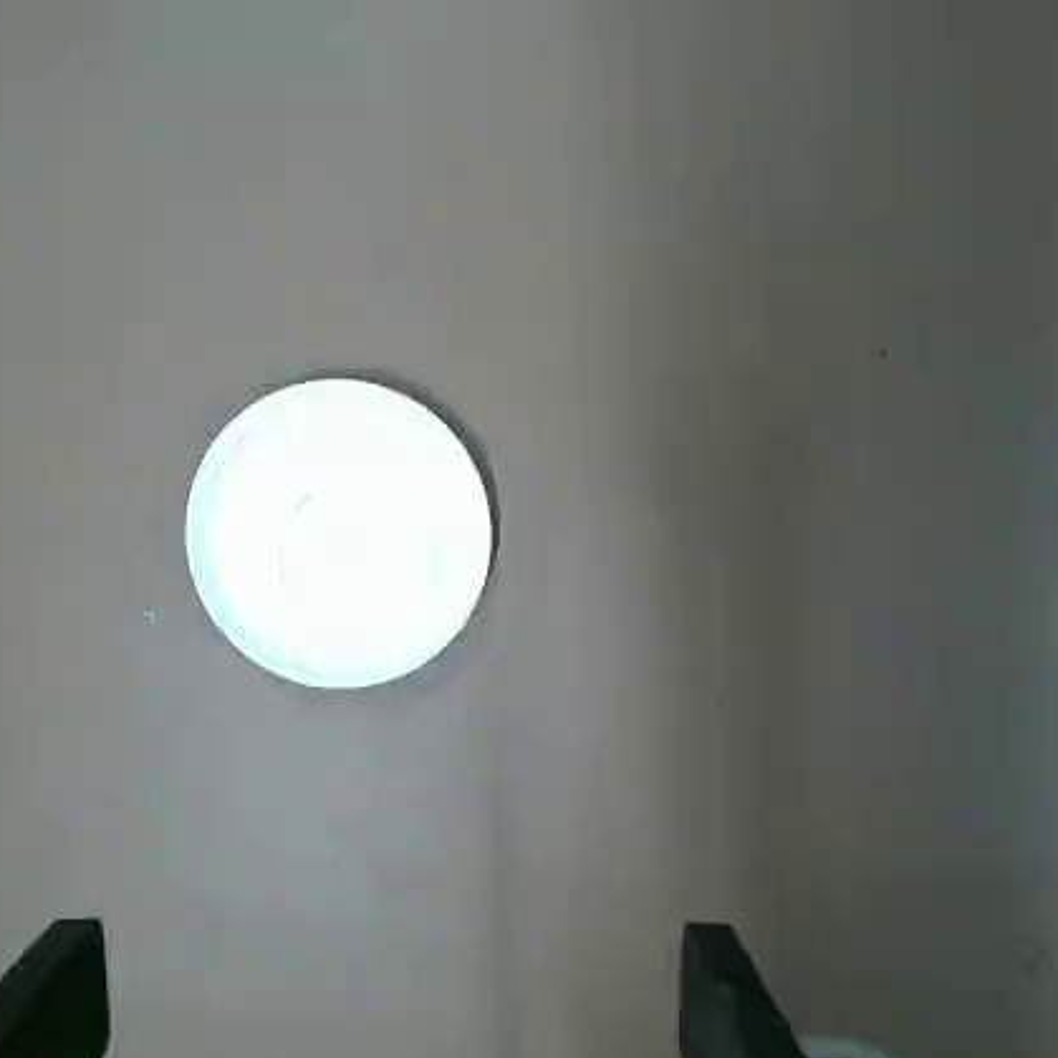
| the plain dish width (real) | 7.4 inches |
